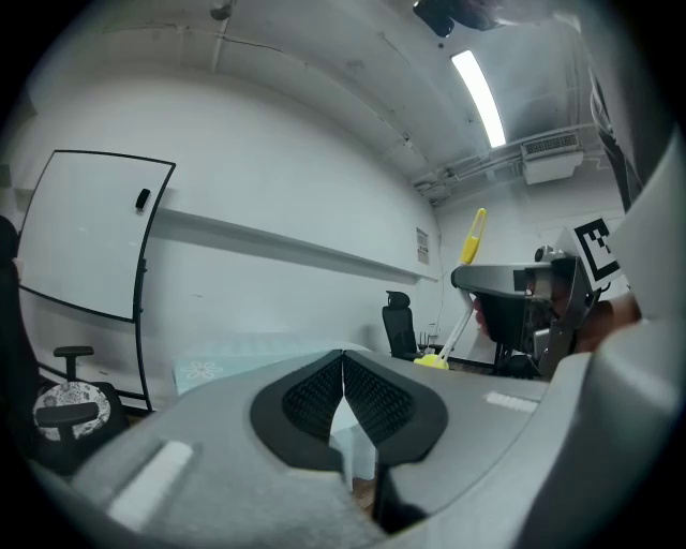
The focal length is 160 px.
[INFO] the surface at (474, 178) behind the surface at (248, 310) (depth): 135 centimetres.
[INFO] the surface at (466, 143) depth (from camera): 183 centimetres.
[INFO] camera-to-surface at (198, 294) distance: 100 centimetres.
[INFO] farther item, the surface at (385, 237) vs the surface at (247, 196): The surface at (385, 237).
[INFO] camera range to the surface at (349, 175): 188 centimetres.
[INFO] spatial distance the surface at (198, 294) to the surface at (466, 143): 394 centimetres.
